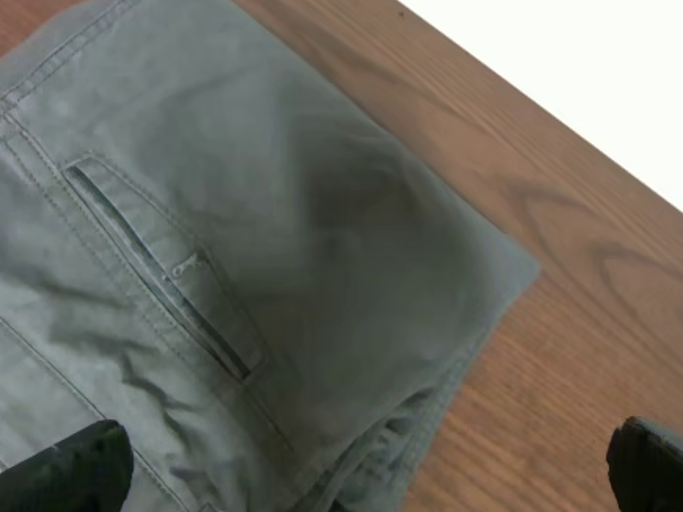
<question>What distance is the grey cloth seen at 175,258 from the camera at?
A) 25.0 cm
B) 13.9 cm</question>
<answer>A</answer>
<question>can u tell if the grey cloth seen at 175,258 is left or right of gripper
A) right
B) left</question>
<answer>B</answer>
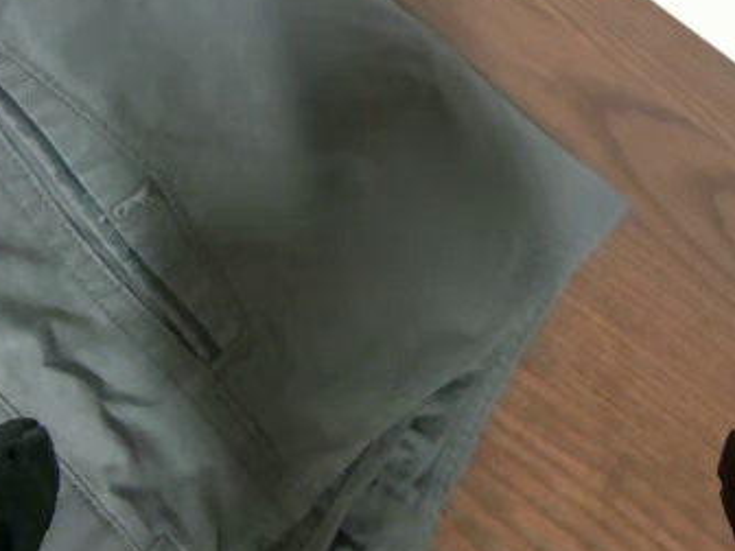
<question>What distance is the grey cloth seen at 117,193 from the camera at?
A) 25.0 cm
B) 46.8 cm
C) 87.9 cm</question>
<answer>A</answer>
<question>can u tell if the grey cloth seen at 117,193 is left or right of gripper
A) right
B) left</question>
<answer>B</answer>
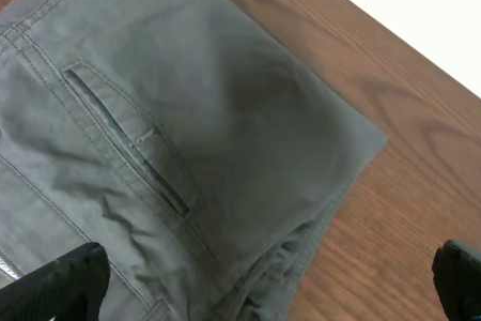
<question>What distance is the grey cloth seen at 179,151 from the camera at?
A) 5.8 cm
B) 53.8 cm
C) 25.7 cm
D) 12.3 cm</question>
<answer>C</answer>
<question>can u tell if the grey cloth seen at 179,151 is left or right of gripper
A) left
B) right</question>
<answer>A</answer>
